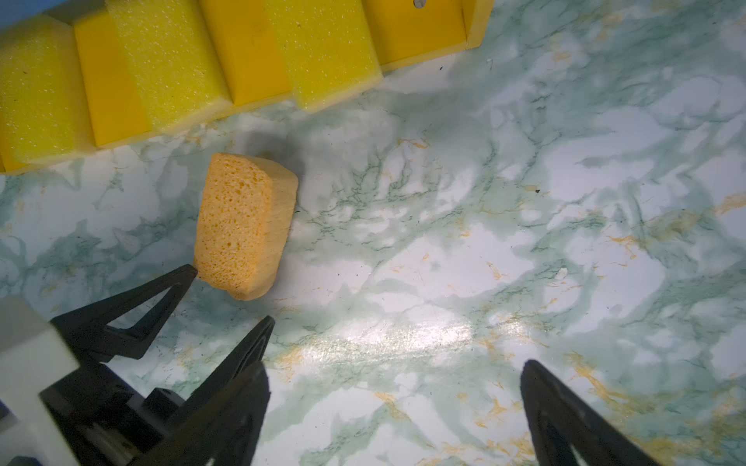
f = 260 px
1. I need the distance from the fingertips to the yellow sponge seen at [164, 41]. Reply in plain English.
I'd put it at 0.290 m.
